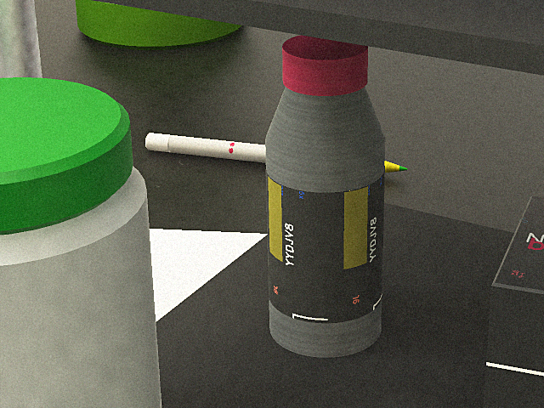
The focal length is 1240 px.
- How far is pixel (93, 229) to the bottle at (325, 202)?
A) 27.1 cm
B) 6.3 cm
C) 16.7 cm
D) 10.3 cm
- C) 16.7 cm
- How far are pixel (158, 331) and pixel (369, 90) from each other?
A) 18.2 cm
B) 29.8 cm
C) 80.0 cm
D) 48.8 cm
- B) 29.8 cm
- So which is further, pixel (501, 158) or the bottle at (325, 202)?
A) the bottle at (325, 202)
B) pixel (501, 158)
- B) pixel (501, 158)
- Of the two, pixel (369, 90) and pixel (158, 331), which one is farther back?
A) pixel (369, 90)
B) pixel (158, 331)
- A) pixel (369, 90)
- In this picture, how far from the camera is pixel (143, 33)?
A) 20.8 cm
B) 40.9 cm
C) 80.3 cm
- C) 80.3 cm
